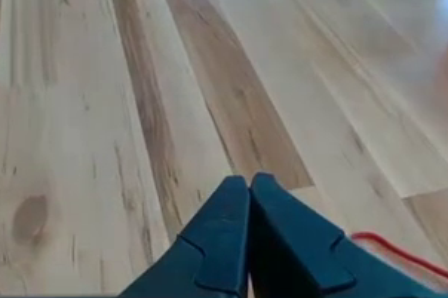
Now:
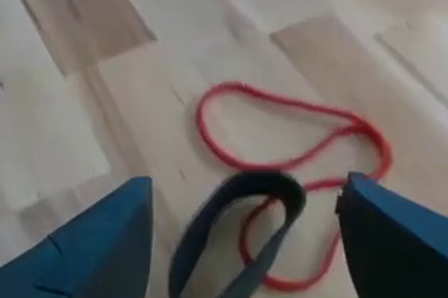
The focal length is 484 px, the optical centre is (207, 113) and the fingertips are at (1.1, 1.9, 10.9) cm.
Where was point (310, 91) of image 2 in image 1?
[433, 254]
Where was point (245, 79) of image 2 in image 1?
[381, 232]
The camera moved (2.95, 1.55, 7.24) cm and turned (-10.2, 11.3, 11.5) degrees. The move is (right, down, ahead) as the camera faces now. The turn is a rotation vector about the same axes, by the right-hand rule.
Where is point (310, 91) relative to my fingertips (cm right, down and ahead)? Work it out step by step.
Match in image 1: (433, 254)
Lens distortion: small
Without the rotation = (433, 254) rotated by (10.2, -11.3, -11.5) degrees = (334, 124)
Parallax in y = 124 - 91 = 33 px
Pixels from centre = 124 - 113 = 11 px
Depth = (focal length * move down - pixels from centre * move ahead) / parallax = (484 * 1.55 - 11 * 7.24) / 33 = (750.2 - 79.64) / 33 = 670.56 / 33 = 20.3 cm
Right of the camera = (x - centre x) * depth / focal length = (310 - 207) * 20.3 / 484 = 4.3 cm
Down from the camera = (y - centre y) * depth / focal length = (91 - 113) * 20.3 / 484 = -0.9 cm
Offset = (right, down, depth) - fingertips = (4.3, -0.9, 20.3) - (1.1, 1.9, 10.9) = (3.2, -2.8, 9.4) cm
Would closing now pinch that exact spot? no
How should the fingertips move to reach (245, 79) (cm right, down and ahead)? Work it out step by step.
Match in image 1: (381, 232)
Lens distortion: small
Without the rotation = (381, 232) rotated by (10.2, -11.3, -11.5) degrees = (287, 115)
Parallax in x = 287 - 245 = 42 px
Pixels from centre = 287 - 207 = 80 px
Depth = (focal length * move right - pixels from centre * move ahead) / parallax = (484 * 2.95 - 80 * 7.24) / 42 = (1427.8 - 579.2) / 42 = 848.6 / 42 = 20.2 cm
Right of the camera = (x - centre x) * depth / focal length = (245 - 207) * 20.2 / 484 = 1.6 cm
Down from the camera = (y - centre y) * depth / focal length = (79 - 113) * 20.2 / 484 = -1.4 cm
Offset = (right, down, depth) - fingertips = (1.6, -1.4, 20.2) - (1.1, 1.9, 10.9) = (0.5, -3.3, 9.3) cm
Would closing now pinch that exact spot? no
